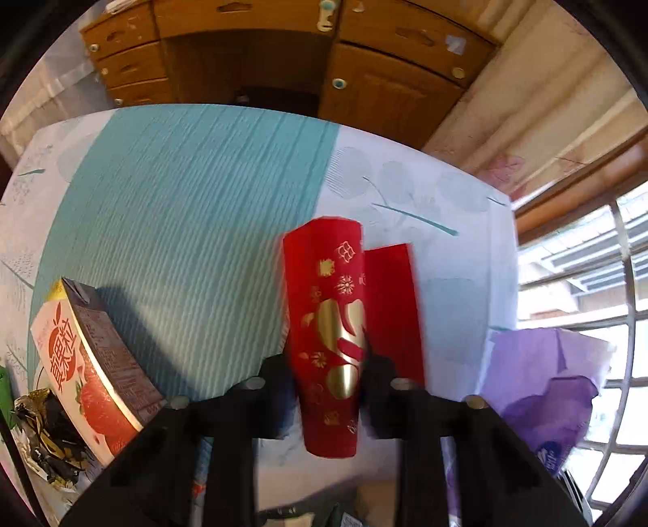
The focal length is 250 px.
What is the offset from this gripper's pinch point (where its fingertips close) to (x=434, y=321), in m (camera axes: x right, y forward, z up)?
(0.067, 0.006, 0.006)

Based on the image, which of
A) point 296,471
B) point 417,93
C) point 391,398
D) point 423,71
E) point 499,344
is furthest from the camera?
point 417,93

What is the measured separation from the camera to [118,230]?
0.121 m

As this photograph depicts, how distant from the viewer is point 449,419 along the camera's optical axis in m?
0.062

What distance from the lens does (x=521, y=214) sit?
1.361ft

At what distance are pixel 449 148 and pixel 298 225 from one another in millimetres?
502

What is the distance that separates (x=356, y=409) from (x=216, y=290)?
0.090 m

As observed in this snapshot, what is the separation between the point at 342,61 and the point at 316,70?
0.170 metres

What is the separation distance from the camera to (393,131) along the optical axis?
0.610m

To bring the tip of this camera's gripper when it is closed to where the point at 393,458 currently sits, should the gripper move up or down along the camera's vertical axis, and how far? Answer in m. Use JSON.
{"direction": "down", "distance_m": 0.076}

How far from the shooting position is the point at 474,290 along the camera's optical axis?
0.146 m

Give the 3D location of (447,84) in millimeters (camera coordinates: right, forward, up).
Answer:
(293, 406, 449)

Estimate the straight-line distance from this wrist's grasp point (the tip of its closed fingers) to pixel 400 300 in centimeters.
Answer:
4.8

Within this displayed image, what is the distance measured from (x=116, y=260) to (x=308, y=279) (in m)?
0.130

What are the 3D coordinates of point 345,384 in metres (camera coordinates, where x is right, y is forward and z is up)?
(0.008, 0.080, -0.038)

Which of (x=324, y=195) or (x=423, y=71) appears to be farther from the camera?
(x=423, y=71)

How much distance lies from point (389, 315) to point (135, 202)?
17.5cm

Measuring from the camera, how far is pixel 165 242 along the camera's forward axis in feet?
0.408

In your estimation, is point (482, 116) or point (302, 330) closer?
point (302, 330)

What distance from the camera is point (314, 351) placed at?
0.082m

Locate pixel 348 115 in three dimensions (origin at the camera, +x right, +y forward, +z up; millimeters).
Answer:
(71, 595, 442)

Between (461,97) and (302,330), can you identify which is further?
(461,97)

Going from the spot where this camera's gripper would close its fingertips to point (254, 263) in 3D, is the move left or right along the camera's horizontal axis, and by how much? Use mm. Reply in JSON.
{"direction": "left", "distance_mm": 36}

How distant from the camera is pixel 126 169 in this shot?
0.425ft

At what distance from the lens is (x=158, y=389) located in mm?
106

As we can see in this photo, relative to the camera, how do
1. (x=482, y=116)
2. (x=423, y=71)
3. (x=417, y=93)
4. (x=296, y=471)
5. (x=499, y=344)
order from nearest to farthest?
(x=296, y=471) → (x=499, y=344) → (x=482, y=116) → (x=423, y=71) → (x=417, y=93)
